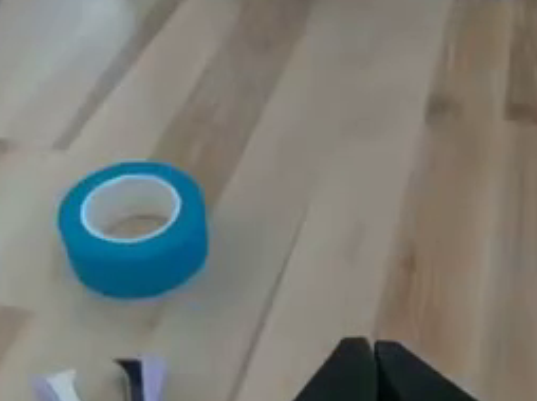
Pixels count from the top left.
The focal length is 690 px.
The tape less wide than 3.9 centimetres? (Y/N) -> N
